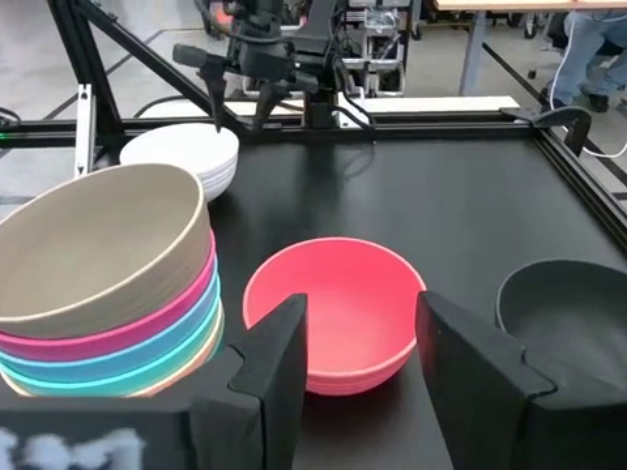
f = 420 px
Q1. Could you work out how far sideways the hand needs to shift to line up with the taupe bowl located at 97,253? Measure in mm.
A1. left by 190 mm

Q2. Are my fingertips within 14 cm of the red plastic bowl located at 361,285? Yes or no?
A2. no

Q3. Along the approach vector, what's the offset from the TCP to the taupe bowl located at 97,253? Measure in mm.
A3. 212 mm

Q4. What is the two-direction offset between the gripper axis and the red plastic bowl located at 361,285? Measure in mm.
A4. right by 27 mm, then down by 127 mm

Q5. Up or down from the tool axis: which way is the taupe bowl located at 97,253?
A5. down

